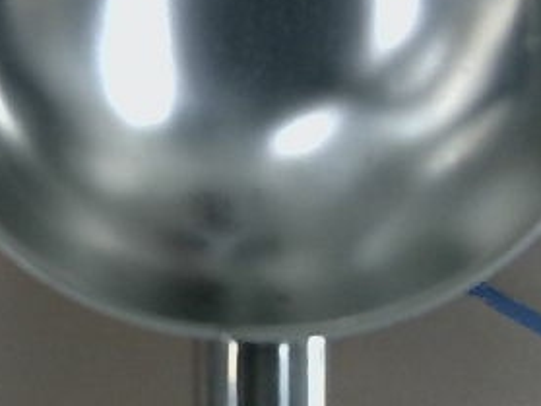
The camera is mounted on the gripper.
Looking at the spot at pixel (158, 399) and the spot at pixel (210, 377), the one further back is the spot at pixel (158, 399).
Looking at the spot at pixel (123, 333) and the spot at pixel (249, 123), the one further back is the spot at pixel (123, 333).
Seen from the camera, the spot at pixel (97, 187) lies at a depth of 5.0 inches.
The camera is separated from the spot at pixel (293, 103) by 5.1 inches.
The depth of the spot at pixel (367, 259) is 5.0 inches.
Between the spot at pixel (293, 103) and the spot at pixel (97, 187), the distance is 1.2 inches.
